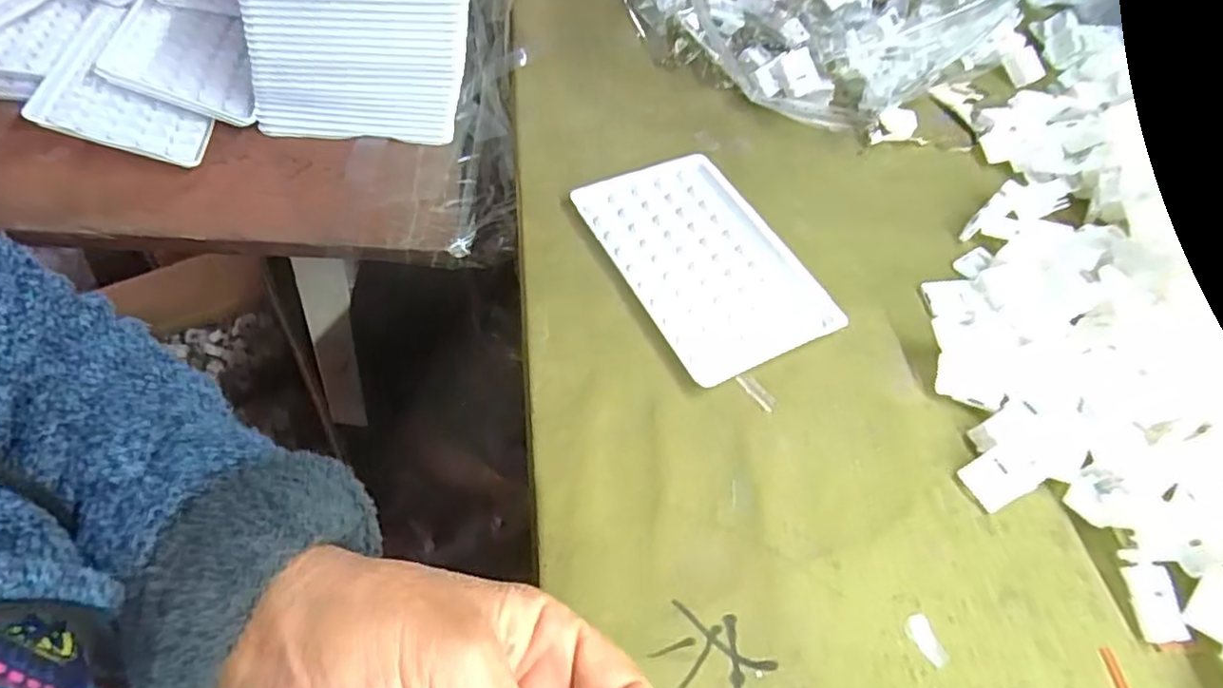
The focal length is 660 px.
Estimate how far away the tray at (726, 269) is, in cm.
35.6
